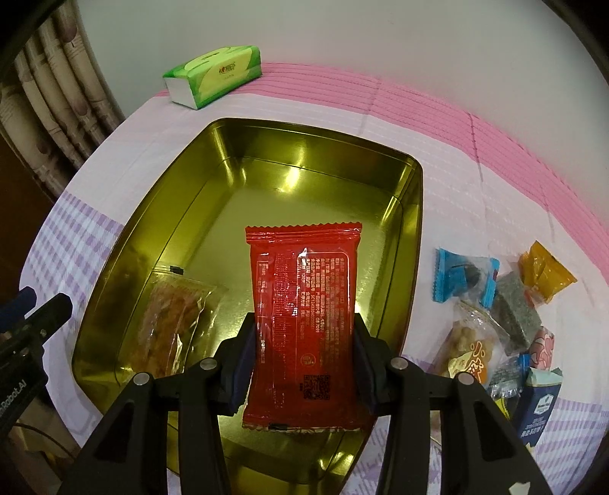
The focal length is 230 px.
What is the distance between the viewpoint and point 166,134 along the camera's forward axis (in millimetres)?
244

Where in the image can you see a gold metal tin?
[412,213]

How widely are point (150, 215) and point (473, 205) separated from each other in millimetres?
288

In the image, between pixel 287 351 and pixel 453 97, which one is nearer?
pixel 287 351

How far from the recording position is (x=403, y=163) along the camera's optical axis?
151mm

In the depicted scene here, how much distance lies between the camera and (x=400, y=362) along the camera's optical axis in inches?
2.92

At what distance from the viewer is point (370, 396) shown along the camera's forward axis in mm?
65

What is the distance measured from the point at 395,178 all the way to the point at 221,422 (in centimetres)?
21.5

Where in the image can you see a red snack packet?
(304, 304)

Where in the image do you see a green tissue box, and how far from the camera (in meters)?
(213, 74), 0.240 meters

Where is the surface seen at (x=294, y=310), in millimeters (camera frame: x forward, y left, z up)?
(100, 4, -23)

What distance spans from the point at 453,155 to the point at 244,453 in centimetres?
34.7

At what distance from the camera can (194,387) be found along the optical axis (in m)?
0.06

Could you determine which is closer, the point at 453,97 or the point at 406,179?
the point at 406,179

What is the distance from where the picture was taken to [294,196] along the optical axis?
0.19 m

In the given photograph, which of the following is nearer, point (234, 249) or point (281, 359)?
point (281, 359)

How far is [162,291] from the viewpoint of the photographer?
13.3 cm

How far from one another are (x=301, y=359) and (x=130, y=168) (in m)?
0.30

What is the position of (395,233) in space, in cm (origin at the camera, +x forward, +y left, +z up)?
(17.3, -7.2, 1.9)

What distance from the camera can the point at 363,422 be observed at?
0.275ft
